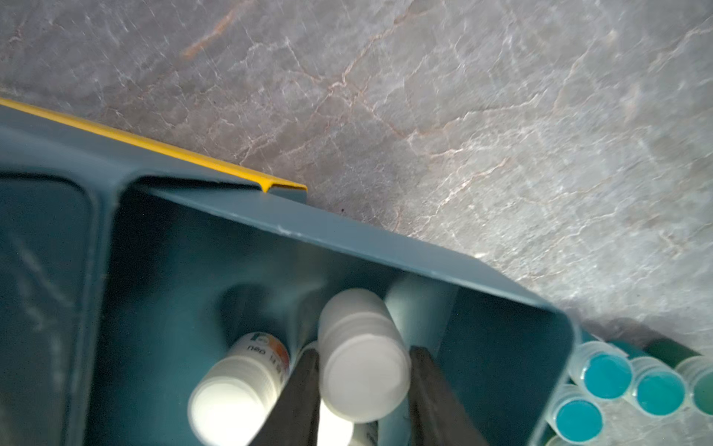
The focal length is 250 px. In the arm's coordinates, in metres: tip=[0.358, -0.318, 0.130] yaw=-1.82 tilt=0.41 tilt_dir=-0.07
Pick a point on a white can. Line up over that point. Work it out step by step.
White can: pixel (365, 363)
Where the gripper would land: (359, 361)
Gap right in the picture ≈ 0.003 m
Gap up in the picture ≈ 0.009 m
Picture right, in the arm's axes = (cos(yaw), sin(yaw)) = (cos(-1.82), sin(-1.82)) = (-0.247, -0.969)
Picture up, in the arm's axes = (-sin(yaw), cos(yaw)) = (0.969, -0.247)
Move = gap right × picture right + gap up × picture up = 0.003 × (-0.247, -0.969) + 0.009 × (0.969, -0.247) = (0.008, -0.005) m
Goal = tip + move = (0.358, -0.318) + (0.008, -0.005) = (0.366, -0.323) m
Length of the move = √(0.008² + (-0.005)²) = 0.009 m
Lined up before the move (within 0.02 m)? 0.009 < 0.02, so yes
